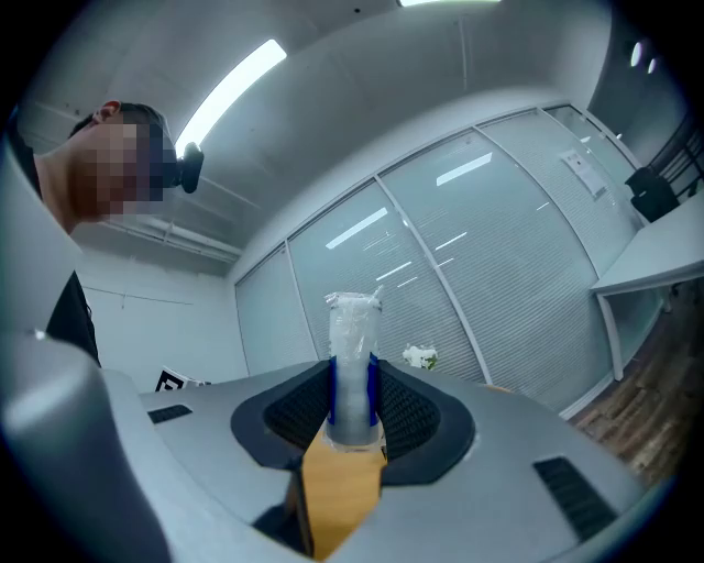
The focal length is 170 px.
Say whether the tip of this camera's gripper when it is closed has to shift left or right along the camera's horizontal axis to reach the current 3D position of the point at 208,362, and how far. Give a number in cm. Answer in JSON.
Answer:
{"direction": "left", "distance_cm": 156.7}

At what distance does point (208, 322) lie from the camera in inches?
62.09

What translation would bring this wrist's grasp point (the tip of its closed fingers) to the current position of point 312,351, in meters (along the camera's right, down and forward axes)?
(-0.317, 0.544, 1.173)

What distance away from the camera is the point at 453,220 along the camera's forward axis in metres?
0.996

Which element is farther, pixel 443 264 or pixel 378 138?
pixel 378 138

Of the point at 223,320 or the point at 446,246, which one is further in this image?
the point at 223,320

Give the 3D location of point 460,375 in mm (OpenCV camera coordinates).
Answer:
(650, 584, 814)

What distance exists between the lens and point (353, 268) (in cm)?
126.6

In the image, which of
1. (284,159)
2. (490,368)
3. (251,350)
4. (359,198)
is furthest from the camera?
(284,159)

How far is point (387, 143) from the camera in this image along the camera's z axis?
1361mm

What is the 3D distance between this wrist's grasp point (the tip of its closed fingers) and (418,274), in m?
1.043

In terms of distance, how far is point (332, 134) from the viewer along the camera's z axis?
169.5cm

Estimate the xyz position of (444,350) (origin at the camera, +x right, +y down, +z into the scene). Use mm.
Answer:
(562, 436, 888)

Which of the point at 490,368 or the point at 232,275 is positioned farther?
the point at 232,275

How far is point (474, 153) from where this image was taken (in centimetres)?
98.1

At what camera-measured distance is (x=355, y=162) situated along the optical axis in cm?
146.5

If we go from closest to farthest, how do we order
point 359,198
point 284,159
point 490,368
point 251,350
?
point 490,368
point 359,198
point 251,350
point 284,159

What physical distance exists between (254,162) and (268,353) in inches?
90.53

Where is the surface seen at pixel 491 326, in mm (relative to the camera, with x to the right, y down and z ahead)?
(815, 278, 789)

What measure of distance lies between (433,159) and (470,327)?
4.307 ft

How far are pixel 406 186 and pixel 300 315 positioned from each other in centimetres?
139.4

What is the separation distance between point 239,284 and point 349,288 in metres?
1.612

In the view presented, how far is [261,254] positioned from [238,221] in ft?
3.056

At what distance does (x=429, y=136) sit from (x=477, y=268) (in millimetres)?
1301

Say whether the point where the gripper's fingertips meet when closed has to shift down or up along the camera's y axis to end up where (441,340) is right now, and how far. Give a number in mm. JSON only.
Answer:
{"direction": "down", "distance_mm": 324}

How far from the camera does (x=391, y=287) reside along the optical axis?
1.115 m

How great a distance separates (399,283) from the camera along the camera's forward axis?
1.094 meters
